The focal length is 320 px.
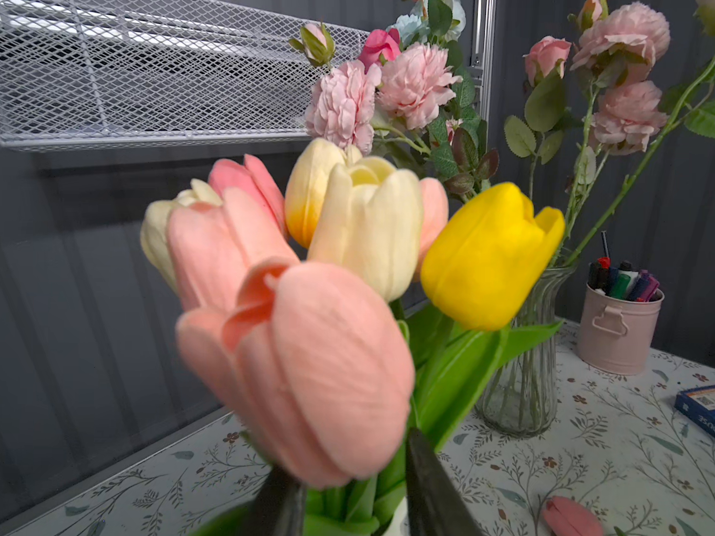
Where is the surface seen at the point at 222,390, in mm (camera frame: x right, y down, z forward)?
(-26, 22, 61)

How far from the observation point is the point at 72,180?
333mm

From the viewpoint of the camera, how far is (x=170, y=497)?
1.172 ft

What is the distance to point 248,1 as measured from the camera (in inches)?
15.55

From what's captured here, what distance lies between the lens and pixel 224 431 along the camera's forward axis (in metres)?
0.435

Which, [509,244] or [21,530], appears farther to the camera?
[21,530]

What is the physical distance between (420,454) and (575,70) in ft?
1.368

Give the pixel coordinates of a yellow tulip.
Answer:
(490, 253)

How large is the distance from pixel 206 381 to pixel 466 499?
37.3 cm

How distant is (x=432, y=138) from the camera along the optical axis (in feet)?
0.970

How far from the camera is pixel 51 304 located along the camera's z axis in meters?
0.344

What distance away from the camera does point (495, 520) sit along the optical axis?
0.320 metres

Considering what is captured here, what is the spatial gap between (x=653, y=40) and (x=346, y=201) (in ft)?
1.292

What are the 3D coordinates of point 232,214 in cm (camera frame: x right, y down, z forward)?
(-3.3, -1.3, 8.3)

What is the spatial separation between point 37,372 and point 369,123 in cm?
43.1

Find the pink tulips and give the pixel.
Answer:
(316, 368)

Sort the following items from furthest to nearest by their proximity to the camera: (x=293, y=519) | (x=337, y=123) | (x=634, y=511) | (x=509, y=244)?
(x=634, y=511)
(x=337, y=123)
(x=509, y=244)
(x=293, y=519)

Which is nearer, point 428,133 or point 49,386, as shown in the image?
point 428,133

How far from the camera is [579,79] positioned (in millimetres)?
346
